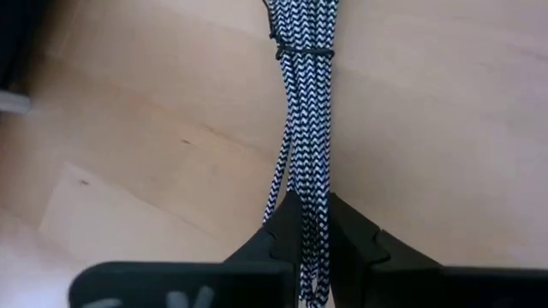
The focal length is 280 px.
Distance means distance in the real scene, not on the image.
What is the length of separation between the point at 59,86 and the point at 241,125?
0.11 metres

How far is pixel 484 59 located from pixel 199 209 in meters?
0.13

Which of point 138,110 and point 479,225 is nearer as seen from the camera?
point 479,225

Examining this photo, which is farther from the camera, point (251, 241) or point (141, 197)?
point (141, 197)

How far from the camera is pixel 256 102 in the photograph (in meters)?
0.12

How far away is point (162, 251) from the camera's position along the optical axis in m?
0.13

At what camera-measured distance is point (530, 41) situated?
0.324 feet

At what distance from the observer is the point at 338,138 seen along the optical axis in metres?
0.11

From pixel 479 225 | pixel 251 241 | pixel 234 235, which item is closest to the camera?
pixel 251 241

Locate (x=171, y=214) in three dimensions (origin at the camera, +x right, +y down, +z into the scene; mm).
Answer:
(-50, 27, 132)

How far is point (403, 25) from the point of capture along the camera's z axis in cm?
10.9

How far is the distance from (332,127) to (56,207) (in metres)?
0.15

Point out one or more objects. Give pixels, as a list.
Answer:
- black-and-white braided cable [305, 102]

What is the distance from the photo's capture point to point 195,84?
5.10 inches

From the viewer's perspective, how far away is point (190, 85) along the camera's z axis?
130 mm

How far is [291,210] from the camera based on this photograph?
0.09 m

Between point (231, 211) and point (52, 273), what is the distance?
11.1 centimetres

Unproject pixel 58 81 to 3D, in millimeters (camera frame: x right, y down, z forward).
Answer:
(-118, -41, 149)
